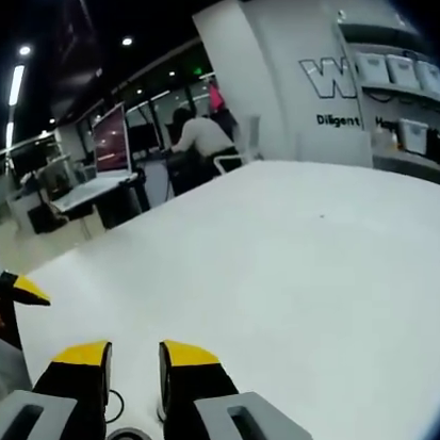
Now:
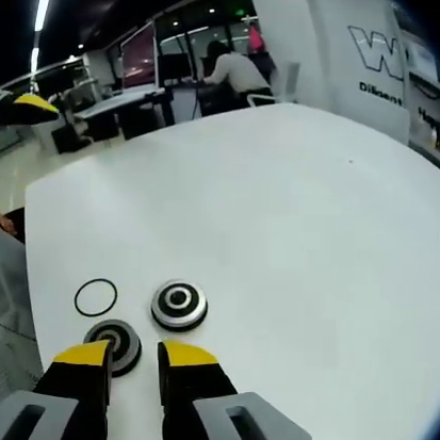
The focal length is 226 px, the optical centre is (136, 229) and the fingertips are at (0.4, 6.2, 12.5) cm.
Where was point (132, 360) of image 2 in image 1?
out of view
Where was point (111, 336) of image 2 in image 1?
out of view
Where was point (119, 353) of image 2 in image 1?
out of view
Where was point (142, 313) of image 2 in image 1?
[150, 418]
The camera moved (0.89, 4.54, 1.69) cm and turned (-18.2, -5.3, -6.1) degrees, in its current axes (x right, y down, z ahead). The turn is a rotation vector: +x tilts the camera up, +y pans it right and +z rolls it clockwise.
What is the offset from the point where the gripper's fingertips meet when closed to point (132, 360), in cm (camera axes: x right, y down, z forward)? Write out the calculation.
Match in image 1: out of view, so can't triangulate
Estimated depth ≈ 13.6 cm
Right of the camera ≈ -0.2 cm
Down from the camera ≈ 8.9 cm
From the fingertips = (right, down, depth) − fingertips = (-0.2, 8.9, 13.6) − (0.4, 6.2, 12.5) = (-0.6, 2.7, 1.1) cm
Would the fingertips close on that exact spot? no
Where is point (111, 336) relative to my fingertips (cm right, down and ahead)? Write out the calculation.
Match in image 1: out of view, so can't triangulate
Estimated depth ≈ 14.9 cm
Right of the camera ≈ -1.8 cm
Down from the camera ≈ 7.6 cm
From the fingertips = (right, down, depth) − fingertips = (-1.8, 7.6, 14.9) − (0.4, 6.2, 12.5) = (-2.2, 1.4, 2.4) cm
Would the fingertips close on that exact spot? no
